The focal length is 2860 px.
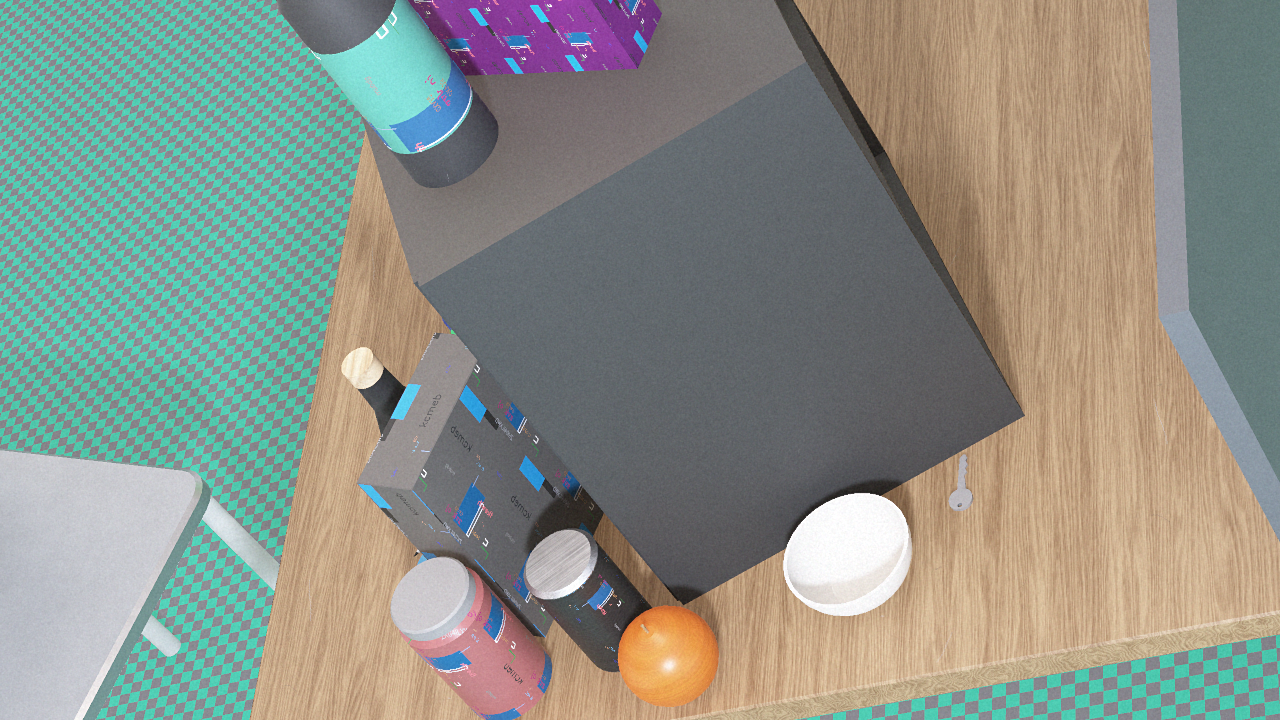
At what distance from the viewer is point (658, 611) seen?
7.380 ft

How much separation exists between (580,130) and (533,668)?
49.5 cm

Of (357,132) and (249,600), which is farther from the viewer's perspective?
(357,132)

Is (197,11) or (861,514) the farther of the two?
(197,11)

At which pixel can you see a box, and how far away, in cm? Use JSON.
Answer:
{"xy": [473, 477], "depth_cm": 228.9}

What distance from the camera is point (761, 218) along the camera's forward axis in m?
2.077

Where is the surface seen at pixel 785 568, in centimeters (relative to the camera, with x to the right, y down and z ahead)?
(11.5, 16.4, 225.0)

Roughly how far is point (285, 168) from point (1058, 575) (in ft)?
8.255

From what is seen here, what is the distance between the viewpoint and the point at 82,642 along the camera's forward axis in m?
3.346

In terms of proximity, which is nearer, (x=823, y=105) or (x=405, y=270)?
(x=823, y=105)

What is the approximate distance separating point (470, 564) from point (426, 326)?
42.7cm

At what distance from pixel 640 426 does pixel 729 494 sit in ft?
0.385

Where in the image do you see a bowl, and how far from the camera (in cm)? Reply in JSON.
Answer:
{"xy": [849, 555], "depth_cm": 228.0}

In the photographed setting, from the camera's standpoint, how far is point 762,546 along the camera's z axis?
231.2 centimetres

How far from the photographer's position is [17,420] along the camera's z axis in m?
4.420

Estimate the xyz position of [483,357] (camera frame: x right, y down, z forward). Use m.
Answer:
(-0.115, -0.002, 2.097)

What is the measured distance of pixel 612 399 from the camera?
2.159 meters

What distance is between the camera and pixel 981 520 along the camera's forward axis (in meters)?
2.247

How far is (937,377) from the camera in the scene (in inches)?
87.97
